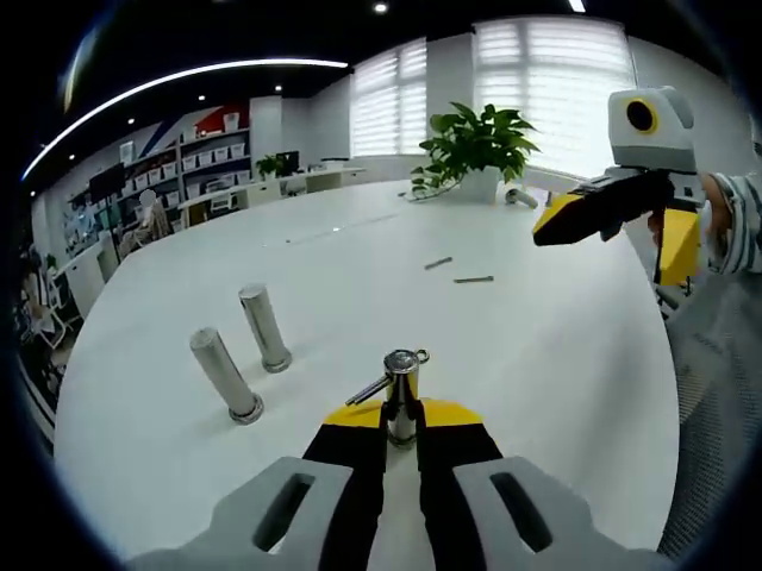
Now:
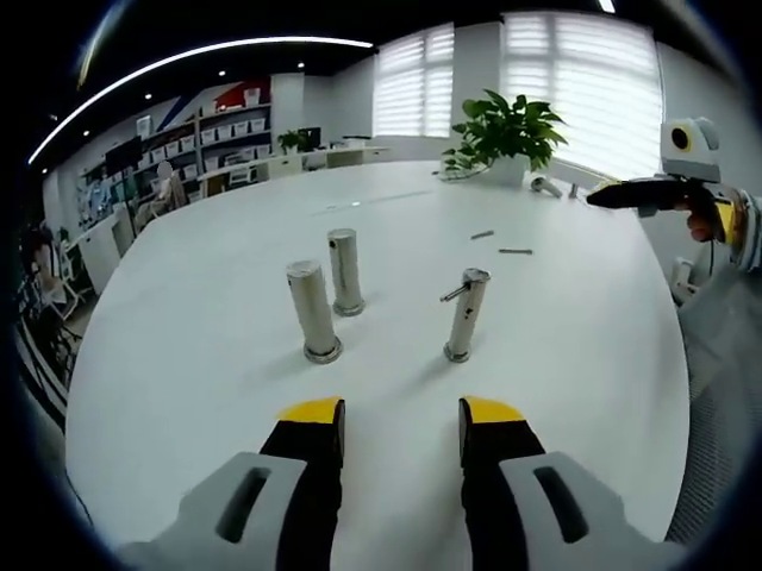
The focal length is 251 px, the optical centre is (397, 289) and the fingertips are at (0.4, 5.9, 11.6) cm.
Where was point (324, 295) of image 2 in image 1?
[229, 362]
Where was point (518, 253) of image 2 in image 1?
[476, 282]
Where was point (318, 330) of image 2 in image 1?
[234, 392]
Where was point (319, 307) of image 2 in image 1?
[228, 373]
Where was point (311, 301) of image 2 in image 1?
[220, 368]
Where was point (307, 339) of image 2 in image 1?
[227, 401]
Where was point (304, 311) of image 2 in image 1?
[217, 375]
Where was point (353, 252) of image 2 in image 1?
[267, 310]
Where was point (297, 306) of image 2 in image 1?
[209, 372]
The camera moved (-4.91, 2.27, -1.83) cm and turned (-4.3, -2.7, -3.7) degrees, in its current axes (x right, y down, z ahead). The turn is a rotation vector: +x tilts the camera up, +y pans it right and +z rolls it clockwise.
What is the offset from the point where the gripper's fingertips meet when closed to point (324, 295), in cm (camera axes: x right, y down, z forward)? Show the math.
In image 1: (229, 362)
Lens distortion: too large to triangulate
Estimated depth: about 14.0 cm
Right of the camera = (x - centre x) * depth / focal length = (324 - 397) * 14.0 / 251 = -4.1 cm
Down from the camera = (y - centre y) * depth / focal length = (295 - 289) * 14.0 / 251 = 0.3 cm
Offset = (right, down, depth) - fingertips = (-4.1, 0.3, 14.0) - (0.4, 5.9, 11.6) = (-4.5, -5.6, 2.4) cm
Is that point where the fingertips would close? no
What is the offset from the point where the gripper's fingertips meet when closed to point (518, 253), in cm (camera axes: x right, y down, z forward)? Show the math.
In image 1: (476, 282)
Lens distortion: too large to triangulate
Estimated depth: about 30.4 cm
Right of the camera: about 16.0 cm
Down from the camera: about -4.7 cm
Offset = (right, down, depth) - fingertips = (16.0, -4.7, 30.4) - (0.4, 5.9, 11.6) = (15.6, -10.6, 18.8) cm
Is that point where the fingertips would close? no
